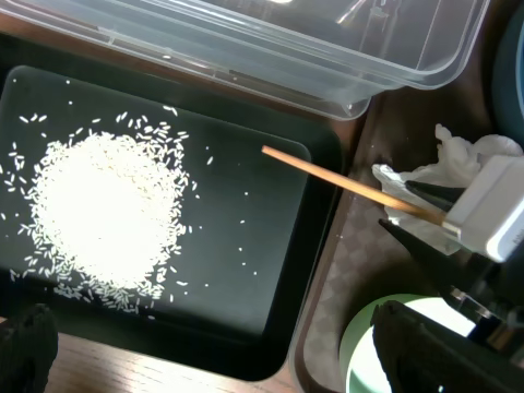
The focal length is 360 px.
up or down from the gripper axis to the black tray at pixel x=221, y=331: Down.
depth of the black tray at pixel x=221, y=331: 28.1 cm.
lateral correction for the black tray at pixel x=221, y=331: Right 0.7 cm.
